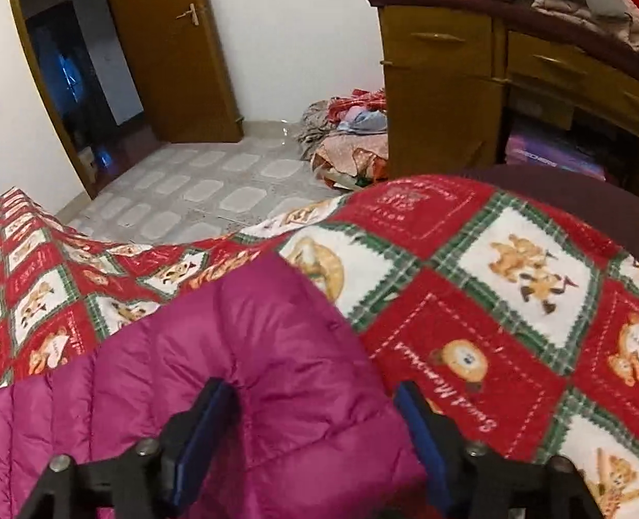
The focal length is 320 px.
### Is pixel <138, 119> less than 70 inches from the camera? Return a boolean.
false

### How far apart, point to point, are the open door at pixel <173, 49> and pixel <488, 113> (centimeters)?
196.0 centimeters

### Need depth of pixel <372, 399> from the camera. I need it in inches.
3.6 inches

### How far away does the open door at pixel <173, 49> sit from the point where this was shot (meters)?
1.609 meters

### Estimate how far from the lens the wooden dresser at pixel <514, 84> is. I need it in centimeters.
58.2 centimeters

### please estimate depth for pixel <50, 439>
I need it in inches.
4.3 inches

